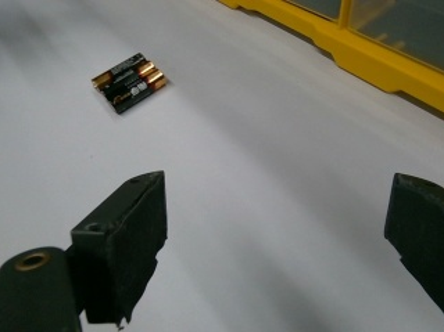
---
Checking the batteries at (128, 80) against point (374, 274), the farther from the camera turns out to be the batteries at (128, 80).
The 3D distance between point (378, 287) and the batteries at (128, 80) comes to 9 inches.
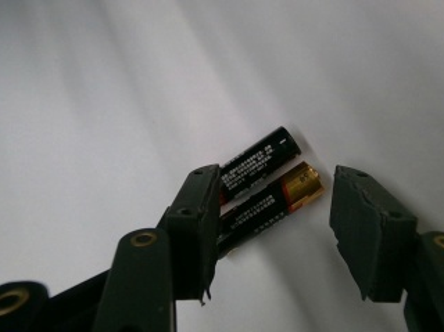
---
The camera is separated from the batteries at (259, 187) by 5 inches.
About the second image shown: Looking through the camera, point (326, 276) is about 4 inches away.
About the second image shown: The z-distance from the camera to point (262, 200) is 4 inches.
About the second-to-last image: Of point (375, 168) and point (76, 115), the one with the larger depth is point (76, 115).
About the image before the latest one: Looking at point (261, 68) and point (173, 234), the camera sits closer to point (173, 234).
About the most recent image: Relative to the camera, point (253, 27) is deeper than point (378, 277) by 3 inches.
